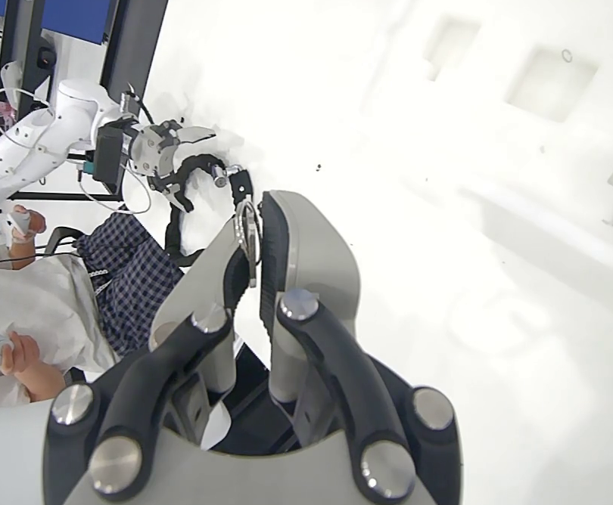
### Say the depth of pixel (445, 412).
roughly 7.2 cm

### What's the camera depth reading for pixel (68, 320)?
roughly 89.0 cm

### Which of the two, pixel (45, 311) or pixel (443, 298), is further from the camera?
pixel (45, 311)

### Pixel (73, 292) and pixel (399, 98): which of them is farther from the lens?
pixel (73, 292)

